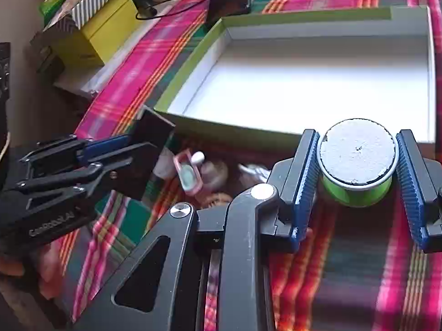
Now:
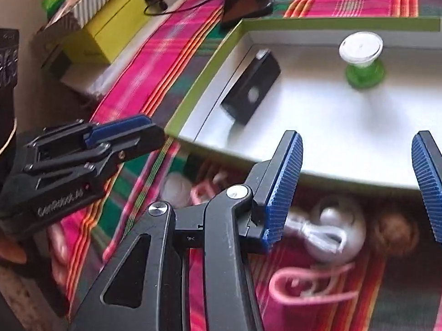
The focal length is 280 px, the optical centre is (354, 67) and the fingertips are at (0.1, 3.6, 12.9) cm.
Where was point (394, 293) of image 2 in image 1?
[343, 243]
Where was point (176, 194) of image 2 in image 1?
[161, 163]
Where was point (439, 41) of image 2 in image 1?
[392, 28]
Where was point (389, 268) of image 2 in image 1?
[340, 219]
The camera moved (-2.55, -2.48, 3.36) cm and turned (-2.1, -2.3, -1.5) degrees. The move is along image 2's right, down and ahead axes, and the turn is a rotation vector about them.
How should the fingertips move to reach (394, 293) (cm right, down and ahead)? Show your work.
In image 1: (343, 243)
Lens distortion: too large to triangulate
Estimated depth ≈ 11.9 cm
Right of the camera ≈ 2.2 cm
Down from the camera ≈ 12.8 cm
From the fingertips = (right, down, depth) − fingertips = (2.2, 12.8, 11.9) − (0.1, 3.6, 12.9) = (2.1, 9.2, -1.0) cm
Would the fingertips close on that exact spot? no
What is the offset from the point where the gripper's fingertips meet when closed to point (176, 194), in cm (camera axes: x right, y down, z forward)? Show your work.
In image 1: (161, 163)
Lens distortion: too large to triangulate
Estimated depth ≈ 16.5 cm
Right of the camera ≈ -13.6 cm
Down from the camera ≈ 9.7 cm
From the fingertips = (right, down, depth) − fingertips = (-13.6, 9.7, 16.5) − (0.1, 3.6, 12.9) = (-13.7, 6.1, 3.6) cm
Would the fingertips close on that exact spot? no
